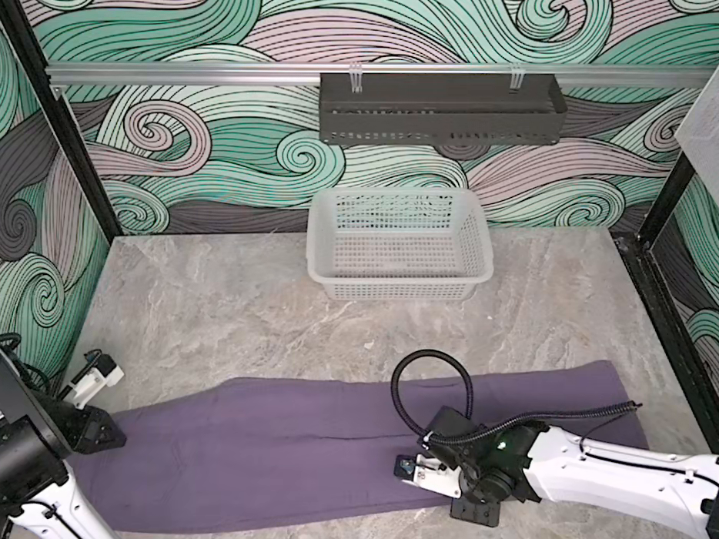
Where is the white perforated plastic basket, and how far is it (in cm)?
(361, 243), 121.9 cm
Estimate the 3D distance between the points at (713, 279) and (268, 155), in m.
0.892
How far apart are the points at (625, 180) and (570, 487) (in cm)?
82.5
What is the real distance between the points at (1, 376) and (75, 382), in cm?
31.3
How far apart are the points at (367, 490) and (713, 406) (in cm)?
66.2
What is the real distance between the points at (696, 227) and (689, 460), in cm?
78.0
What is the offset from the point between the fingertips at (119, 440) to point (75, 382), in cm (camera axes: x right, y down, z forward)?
-3.5, -10.9, -7.3
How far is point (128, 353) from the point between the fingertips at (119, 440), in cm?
18.1
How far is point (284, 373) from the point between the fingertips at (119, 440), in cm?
29.2
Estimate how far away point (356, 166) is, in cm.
114.1
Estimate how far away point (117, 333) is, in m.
1.077
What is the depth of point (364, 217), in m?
1.218
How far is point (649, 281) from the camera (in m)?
1.207
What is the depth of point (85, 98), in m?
1.021
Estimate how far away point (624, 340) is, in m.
1.063
